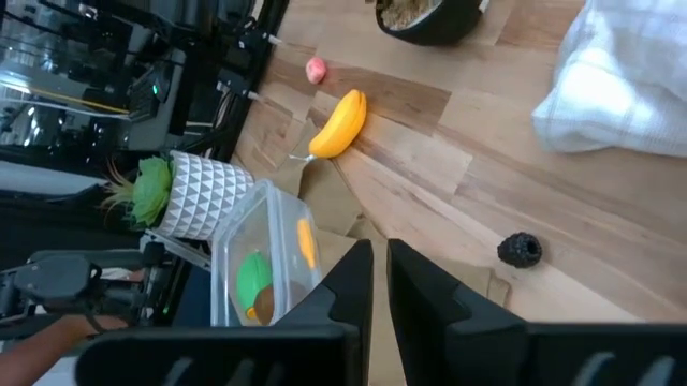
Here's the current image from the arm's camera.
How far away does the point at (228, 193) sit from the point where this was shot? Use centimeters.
It's about 53.2 centimeters away.

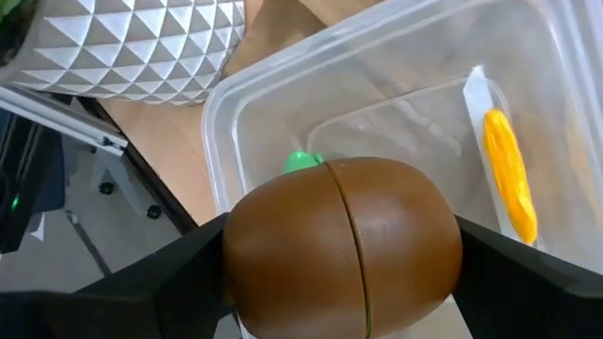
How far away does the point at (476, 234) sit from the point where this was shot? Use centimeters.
It's about 8.3 centimeters away.

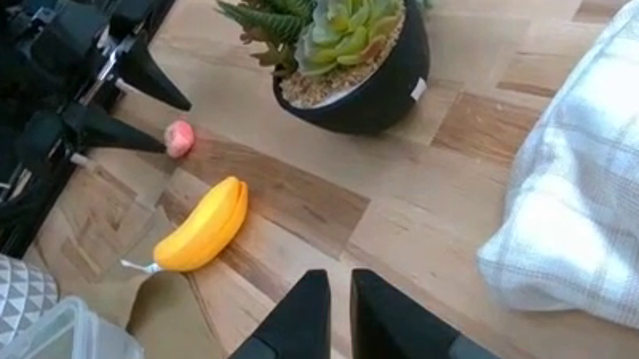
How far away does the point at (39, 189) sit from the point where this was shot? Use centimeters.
It's about 62.6 centimeters away.

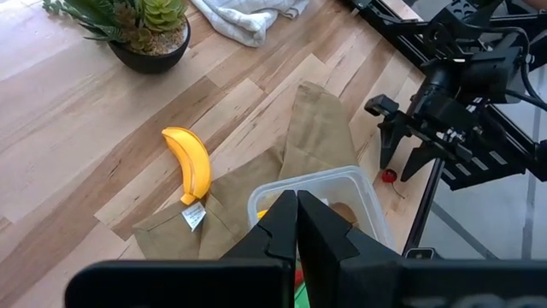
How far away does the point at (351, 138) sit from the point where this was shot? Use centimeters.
It's about 46.7 centimeters away.

